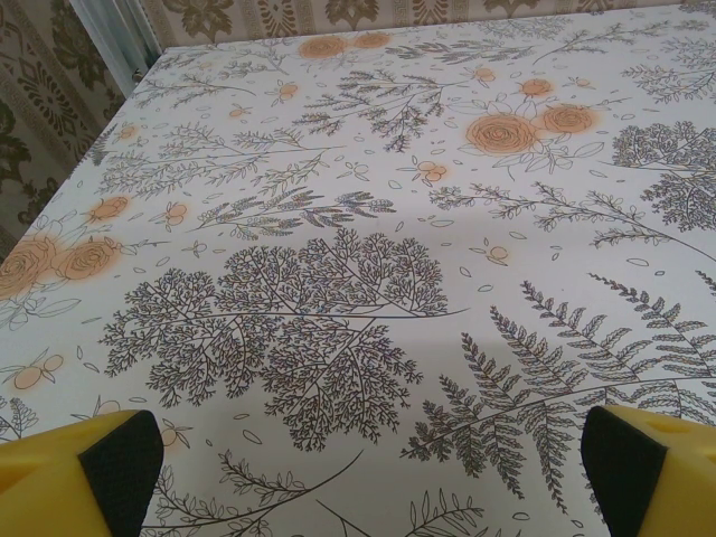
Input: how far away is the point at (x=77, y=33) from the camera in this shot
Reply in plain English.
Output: Roughly 14.8 inches.
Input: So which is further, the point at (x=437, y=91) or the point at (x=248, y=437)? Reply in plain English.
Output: I think the point at (x=437, y=91).
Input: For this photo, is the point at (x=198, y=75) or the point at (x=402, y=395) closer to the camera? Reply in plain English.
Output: The point at (x=402, y=395) is closer to the camera.
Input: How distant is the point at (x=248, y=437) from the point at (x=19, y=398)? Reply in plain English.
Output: Close to 4.2 inches.
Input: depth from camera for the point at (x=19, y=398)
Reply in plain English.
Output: That's 7.2 inches.
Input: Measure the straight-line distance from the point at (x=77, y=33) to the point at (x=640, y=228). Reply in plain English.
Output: approx 17.9 inches
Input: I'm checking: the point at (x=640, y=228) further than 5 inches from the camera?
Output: Yes.
